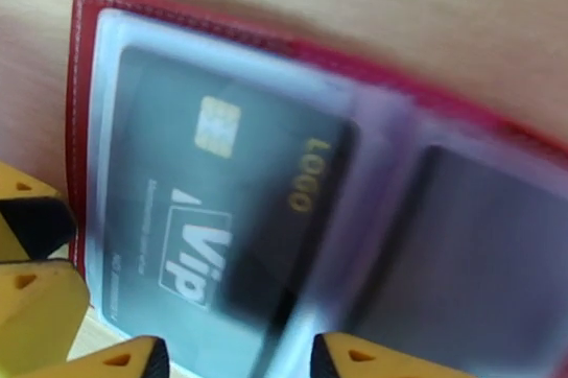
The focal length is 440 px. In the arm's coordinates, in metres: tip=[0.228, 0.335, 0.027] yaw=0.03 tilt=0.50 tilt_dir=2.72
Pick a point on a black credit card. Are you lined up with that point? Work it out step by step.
Black credit card: pixel (226, 170)
Going straight down, the gripper lands at: (265, 324)
Offset right in the picture ≈ -0.010 m
Offset up in the picture ≈ 0.039 m
Picture right, in the arm's axes = (cos(yaw), sin(yaw)) = (cos(0.03), sin(0.03)) = (1.000, 0.030)
Picture up, in the arm's axes = (-sin(yaw), cos(yaw)) = (-0.030, 1.000)
Move = offset right · picture right + offset up · picture up = -0.010 · (1.000, 0.030) + 0.039 · (-0.030, 1.000) = (-0.011, 0.039) m
Goal = tip + move = (0.228, 0.335) + (-0.011, 0.039) = (0.217, 0.374) m
Length of the move = √((-0.011)² + 0.039²) = 0.041 m
Lined up (within 0.02 m)? 0.041 ≥ 0.02, so no
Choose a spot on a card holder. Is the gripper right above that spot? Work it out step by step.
Card holder: pixel (354, 131)
Going straight down, the gripper lands at: (265, 324)
Offset right in the picture ≈ 0.017 m
Offset up in the picture ≈ 0.051 m
Picture right, in the arm's axes = (cos(yaw), sin(yaw)) = (cos(0.03), sin(0.03)) = (1.000, 0.030)
Picture up, in the arm's axes = (-sin(yaw), cos(yaw)) = (-0.030, 1.000)
Move = offset right · picture right + offset up · picture up = 0.017 · (1.000, 0.030) + 0.051 · (-0.030, 1.000) = (0.015, 0.052) m
Goal = tip + move = (0.228, 0.335) + (0.015, 0.052) = (0.243, 0.387) m
Length of the move = √(0.015² + 0.052²) = 0.054 m
Lined up (within 0.02 m)? 0.054 ≥ 0.02, so no
